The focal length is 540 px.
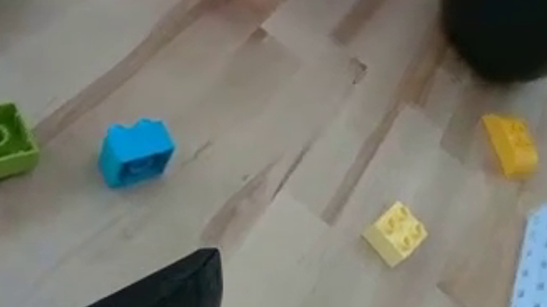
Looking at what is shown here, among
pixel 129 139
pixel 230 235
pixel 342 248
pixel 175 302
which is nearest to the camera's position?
pixel 175 302

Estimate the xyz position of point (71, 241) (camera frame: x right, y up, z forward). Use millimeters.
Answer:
(-103, -46, 296)

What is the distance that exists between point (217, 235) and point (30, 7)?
0.182 metres

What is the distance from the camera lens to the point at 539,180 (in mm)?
474

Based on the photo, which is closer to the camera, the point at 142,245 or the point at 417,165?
the point at 142,245

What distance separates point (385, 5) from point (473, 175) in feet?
0.610

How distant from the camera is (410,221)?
365 mm

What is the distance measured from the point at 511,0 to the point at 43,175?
38.2 centimetres

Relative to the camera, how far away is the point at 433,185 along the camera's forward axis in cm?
41.8

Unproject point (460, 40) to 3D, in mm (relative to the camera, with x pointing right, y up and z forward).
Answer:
(183, 112, 508)

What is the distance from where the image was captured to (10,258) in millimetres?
282

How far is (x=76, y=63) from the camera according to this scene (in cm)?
35.1

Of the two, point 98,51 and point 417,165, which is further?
point 417,165

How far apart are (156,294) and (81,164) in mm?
251

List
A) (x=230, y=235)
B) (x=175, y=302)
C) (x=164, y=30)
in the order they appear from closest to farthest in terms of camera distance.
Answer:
(x=175, y=302)
(x=230, y=235)
(x=164, y=30)

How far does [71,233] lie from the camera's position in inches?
11.76

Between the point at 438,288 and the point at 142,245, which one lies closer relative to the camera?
the point at 142,245

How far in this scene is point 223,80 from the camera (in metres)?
0.389

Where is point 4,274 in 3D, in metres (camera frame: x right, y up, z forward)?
(-0.128, -0.059, 0.278)

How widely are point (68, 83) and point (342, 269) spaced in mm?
204

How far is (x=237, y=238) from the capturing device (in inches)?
13.05

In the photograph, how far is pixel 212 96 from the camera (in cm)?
37.8

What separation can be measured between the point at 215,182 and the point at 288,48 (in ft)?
0.456
